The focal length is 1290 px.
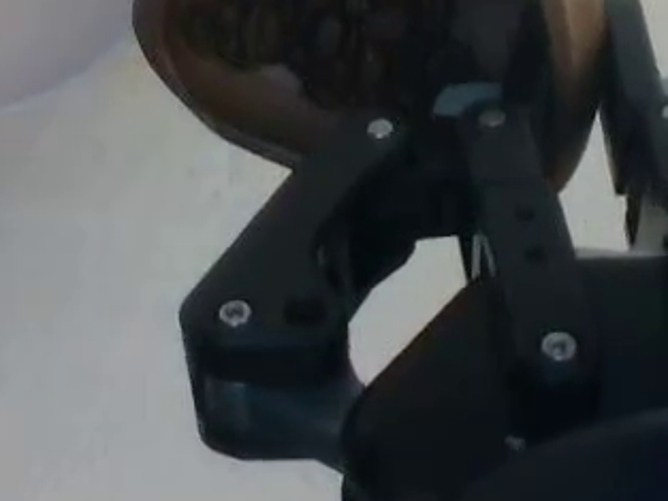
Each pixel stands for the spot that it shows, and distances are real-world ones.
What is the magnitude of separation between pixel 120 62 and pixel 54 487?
19.5cm

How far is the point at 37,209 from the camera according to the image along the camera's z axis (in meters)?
0.45

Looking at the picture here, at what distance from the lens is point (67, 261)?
468 mm

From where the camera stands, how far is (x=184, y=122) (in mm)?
445

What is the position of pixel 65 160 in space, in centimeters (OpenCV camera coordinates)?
(-9.0, -3.0, 44.4)

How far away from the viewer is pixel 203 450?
0.54 m

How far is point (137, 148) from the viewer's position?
0.45 meters

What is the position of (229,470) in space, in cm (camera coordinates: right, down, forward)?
(-4.4, 9.3, 55.3)

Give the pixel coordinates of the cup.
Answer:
[368,7]

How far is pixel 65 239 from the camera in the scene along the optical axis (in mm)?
462

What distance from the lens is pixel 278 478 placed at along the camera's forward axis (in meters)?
0.56

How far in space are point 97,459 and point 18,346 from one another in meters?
0.07

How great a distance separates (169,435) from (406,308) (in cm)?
11.0

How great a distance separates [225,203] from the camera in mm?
468
